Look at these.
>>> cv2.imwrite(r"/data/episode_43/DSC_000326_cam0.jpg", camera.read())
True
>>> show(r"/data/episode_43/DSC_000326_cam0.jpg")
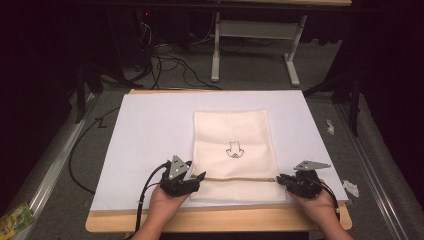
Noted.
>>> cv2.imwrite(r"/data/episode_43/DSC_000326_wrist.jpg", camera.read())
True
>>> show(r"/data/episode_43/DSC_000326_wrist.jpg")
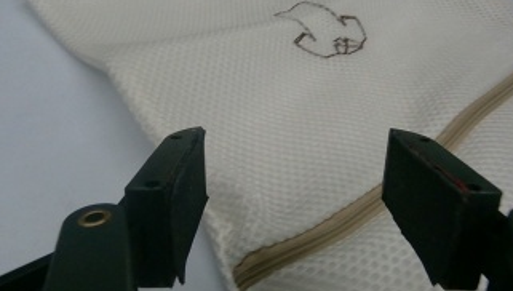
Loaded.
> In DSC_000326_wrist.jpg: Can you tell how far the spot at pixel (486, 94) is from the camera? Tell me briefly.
That's 21 centimeters.
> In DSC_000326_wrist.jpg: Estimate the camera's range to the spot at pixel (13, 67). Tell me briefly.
The spot at pixel (13, 67) sits about 22 centimeters away.
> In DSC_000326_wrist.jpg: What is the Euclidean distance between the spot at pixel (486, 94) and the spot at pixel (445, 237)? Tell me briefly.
My estimate is 18 centimeters.
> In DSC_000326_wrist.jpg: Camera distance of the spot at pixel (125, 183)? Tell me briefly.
About 17 centimeters from the camera.
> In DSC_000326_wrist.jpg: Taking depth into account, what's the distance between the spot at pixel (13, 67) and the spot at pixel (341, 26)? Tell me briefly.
Approximately 23 centimeters.
